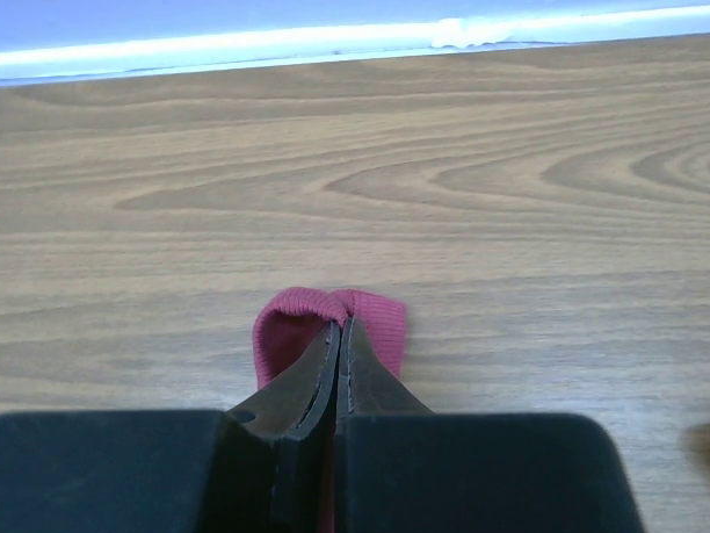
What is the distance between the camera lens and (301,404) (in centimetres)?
8.1

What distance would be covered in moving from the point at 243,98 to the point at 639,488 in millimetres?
227

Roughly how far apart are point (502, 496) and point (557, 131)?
0.196 meters

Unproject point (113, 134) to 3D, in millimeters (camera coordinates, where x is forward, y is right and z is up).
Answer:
(223, -118, 64)

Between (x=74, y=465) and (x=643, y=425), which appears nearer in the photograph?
(x=74, y=465)

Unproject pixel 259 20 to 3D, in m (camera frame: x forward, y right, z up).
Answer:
(0.226, -0.047, 0.121)

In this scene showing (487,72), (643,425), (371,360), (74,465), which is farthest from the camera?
(487,72)

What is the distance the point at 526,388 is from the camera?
6.55 inches

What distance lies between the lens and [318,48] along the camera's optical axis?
0.736ft

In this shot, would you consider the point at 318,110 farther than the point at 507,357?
Yes

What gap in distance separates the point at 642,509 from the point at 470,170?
13.9 centimetres

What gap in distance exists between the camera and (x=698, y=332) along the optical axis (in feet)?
0.539

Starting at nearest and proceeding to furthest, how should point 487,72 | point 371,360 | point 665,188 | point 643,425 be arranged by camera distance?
point 371,360 → point 643,425 → point 665,188 → point 487,72

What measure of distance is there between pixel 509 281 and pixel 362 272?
5.8 centimetres

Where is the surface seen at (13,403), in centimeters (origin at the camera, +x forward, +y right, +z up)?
(19.0, -14.2, -5.7)

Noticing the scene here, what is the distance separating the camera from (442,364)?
0.173 m

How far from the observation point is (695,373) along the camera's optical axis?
0.527 ft

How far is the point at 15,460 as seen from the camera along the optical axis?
3.2cm

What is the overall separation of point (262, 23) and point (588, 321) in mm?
203

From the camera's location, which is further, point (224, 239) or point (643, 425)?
point (224, 239)

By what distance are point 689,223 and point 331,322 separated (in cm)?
14.6

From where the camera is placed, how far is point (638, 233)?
0.178m

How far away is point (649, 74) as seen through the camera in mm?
197
